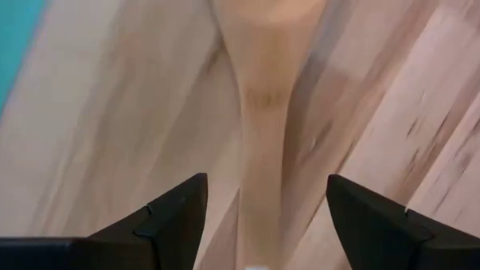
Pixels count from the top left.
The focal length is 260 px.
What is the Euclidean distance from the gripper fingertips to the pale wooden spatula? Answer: 7.1 cm
